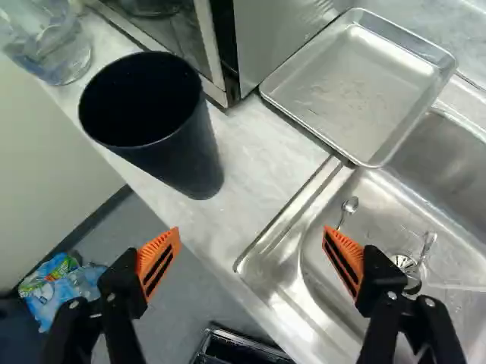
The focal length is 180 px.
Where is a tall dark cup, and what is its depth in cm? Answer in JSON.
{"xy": [185, 152], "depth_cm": 14.1}
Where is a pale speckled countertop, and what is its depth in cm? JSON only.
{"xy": [258, 145], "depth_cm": 29.9}
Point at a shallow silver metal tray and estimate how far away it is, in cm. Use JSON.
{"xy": [353, 91], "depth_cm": 31.9}
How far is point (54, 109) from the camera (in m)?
0.575
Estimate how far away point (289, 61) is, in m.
0.318
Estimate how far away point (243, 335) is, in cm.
85.1
